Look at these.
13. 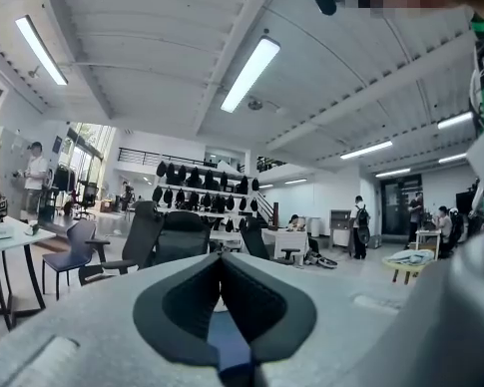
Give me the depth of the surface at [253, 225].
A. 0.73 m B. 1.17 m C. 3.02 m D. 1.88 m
D. 1.88 m

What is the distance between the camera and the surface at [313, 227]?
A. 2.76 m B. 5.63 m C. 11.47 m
B. 5.63 m

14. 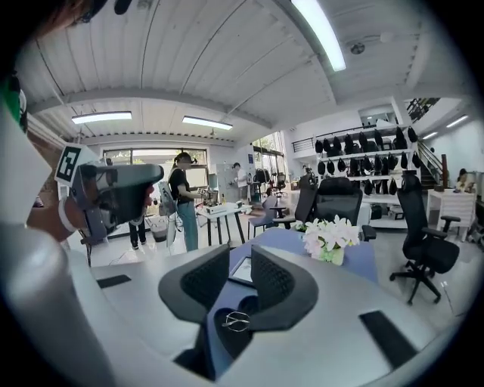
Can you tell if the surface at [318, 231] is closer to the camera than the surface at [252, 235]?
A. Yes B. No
A. Yes

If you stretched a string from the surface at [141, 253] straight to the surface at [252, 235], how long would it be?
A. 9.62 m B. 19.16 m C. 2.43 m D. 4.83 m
C. 2.43 m

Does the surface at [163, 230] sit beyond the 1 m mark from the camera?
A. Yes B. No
A. Yes

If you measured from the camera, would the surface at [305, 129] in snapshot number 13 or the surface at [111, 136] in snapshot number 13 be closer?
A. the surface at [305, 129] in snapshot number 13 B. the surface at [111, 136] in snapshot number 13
A. the surface at [305, 129] in snapshot number 13

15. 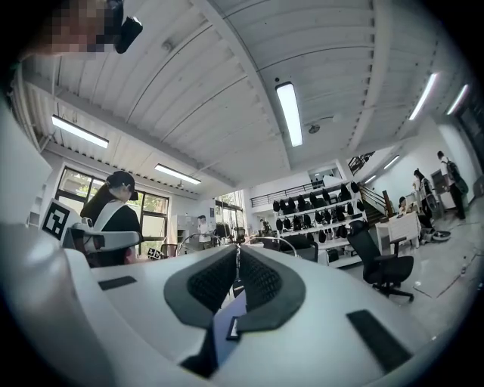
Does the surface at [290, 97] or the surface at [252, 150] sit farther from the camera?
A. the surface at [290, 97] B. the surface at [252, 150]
B. the surface at [252, 150]

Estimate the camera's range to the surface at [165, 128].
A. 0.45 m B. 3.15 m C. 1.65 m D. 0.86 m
C. 1.65 m

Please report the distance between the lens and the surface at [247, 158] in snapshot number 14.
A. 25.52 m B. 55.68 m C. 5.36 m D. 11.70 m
C. 5.36 m

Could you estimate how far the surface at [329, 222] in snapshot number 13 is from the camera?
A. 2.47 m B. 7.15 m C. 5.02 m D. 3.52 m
C. 5.02 m

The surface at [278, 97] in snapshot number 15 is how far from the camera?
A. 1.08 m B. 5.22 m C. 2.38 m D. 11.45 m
A. 1.08 m

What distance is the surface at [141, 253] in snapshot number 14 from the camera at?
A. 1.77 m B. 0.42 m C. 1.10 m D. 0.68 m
A. 1.77 m

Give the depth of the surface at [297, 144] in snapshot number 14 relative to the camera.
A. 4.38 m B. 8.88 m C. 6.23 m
C. 6.23 m

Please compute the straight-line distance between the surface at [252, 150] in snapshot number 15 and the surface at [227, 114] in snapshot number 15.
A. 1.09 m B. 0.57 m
A. 1.09 m

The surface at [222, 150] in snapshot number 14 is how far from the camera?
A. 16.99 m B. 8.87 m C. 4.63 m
C. 4.63 m

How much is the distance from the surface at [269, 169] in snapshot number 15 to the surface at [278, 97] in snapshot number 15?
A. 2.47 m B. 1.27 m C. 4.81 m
A. 2.47 m

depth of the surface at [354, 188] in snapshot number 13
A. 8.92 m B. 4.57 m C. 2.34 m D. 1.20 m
B. 4.57 m

